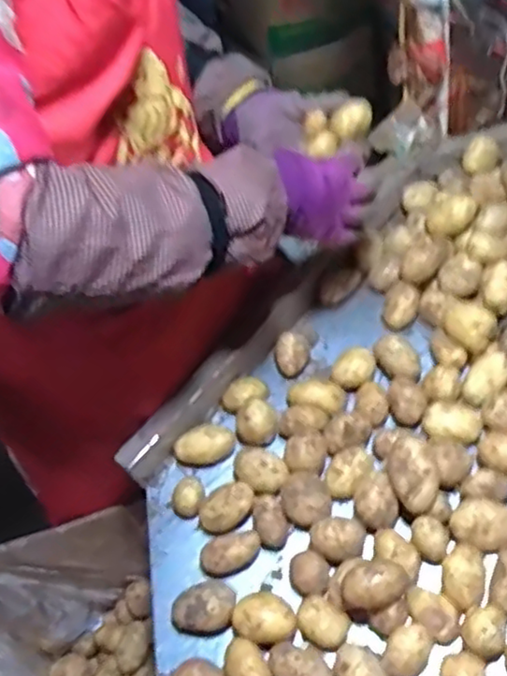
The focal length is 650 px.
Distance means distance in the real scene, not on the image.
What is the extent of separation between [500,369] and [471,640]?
0.894 ft

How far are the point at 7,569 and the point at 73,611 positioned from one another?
0.440 feet

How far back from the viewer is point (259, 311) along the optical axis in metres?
0.773

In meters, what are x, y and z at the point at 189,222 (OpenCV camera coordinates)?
(-0.050, -0.091, 0.521)

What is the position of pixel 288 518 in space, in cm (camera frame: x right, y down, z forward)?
(3.5, 17.5, 63.1)

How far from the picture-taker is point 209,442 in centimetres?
69.0

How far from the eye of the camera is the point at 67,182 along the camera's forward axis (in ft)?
1.525

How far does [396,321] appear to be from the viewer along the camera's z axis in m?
0.752

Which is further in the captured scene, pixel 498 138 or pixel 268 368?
pixel 498 138

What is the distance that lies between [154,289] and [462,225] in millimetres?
432

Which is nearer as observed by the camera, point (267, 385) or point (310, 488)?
point (310, 488)

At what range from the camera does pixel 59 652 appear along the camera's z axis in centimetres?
91.9

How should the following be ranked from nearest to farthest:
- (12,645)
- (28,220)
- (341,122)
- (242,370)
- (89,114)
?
1. (28,220)
2. (89,114)
3. (341,122)
4. (242,370)
5. (12,645)

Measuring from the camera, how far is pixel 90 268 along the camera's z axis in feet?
1.537

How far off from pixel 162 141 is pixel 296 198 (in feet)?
0.440

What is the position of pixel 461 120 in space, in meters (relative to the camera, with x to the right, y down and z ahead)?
(0.449, -0.468, 1.398)

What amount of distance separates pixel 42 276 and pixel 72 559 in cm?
48.6

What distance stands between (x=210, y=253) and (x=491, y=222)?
40.3cm

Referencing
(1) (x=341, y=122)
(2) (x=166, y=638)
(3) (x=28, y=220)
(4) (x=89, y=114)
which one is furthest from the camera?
(1) (x=341, y=122)

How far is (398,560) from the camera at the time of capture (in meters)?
0.576

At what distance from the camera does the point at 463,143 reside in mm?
870

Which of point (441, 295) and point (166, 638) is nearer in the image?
point (166, 638)

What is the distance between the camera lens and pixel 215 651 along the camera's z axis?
1.966 feet
